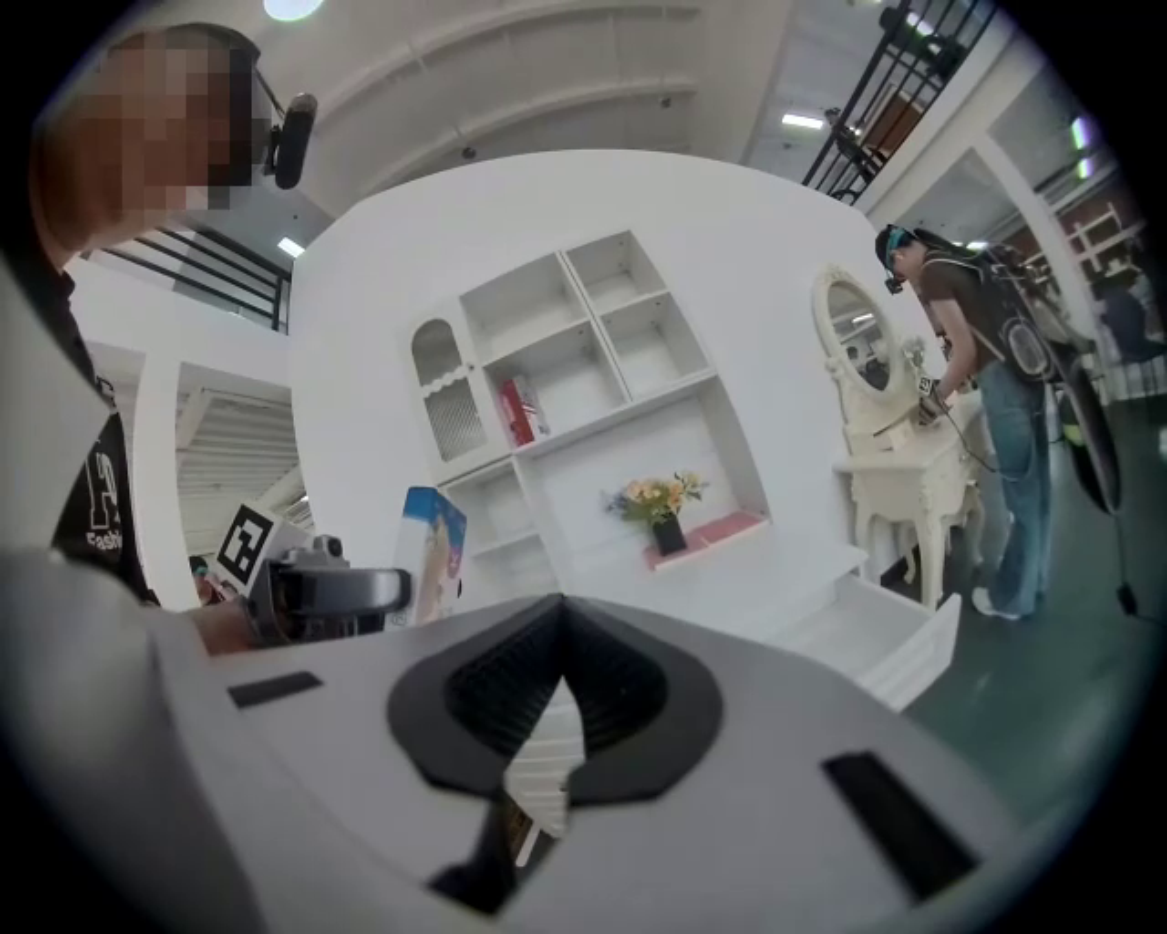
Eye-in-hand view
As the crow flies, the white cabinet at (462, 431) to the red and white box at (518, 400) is 21.7 cm.
